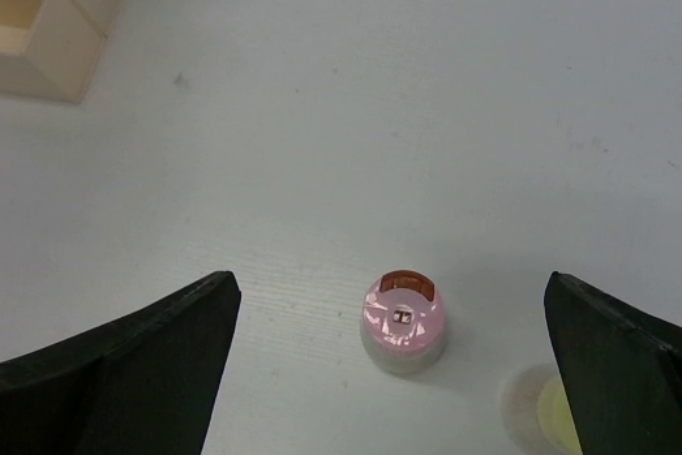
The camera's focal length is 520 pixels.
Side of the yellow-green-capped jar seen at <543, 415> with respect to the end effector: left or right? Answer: right
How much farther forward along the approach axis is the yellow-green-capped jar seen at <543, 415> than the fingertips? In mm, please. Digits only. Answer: 21
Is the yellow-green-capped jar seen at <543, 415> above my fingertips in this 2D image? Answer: no
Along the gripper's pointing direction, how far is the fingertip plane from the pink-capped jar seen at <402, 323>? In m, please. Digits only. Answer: 0.057
